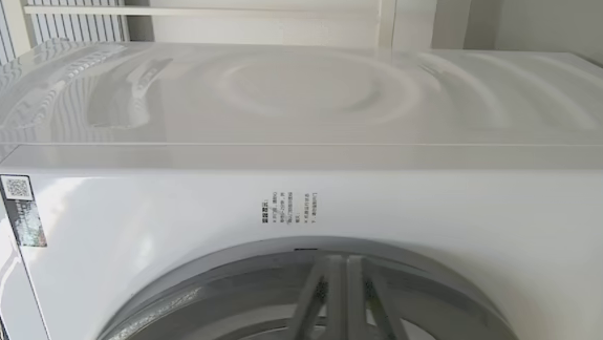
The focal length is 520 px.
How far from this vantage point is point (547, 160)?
1.466 feet

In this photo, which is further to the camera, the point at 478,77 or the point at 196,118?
the point at 478,77

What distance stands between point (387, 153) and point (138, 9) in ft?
3.252

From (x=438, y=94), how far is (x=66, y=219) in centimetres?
40.2

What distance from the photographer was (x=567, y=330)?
49.2 centimetres

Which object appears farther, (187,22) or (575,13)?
(187,22)

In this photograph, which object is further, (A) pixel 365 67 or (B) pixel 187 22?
(B) pixel 187 22

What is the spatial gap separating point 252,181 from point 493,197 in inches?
8.12

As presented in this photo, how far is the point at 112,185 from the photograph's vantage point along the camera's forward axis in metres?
0.424

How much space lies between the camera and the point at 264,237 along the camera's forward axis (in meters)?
0.441

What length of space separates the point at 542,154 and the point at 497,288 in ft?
0.426

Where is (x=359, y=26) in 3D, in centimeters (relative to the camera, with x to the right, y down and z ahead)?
(13.7, -34.4, 129.2)

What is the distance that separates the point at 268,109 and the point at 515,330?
335 millimetres

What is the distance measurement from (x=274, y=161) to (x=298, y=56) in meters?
0.294

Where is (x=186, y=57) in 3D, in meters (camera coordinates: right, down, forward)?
(-0.150, -0.143, 0.693)

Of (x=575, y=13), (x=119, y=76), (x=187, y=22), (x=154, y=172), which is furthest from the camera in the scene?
(x=187, y=22)

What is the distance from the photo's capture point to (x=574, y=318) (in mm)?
487

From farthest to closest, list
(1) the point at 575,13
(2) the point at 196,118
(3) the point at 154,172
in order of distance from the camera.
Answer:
(1) the point at 575,13, (2) the point at 196,118, (3) the point at 154,172

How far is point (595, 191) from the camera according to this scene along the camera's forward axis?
0.437 metres

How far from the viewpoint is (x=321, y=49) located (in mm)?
727

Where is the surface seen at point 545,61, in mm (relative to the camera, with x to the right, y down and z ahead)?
(352, -157, 749)

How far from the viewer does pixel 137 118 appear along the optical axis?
517mm

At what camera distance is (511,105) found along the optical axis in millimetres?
565
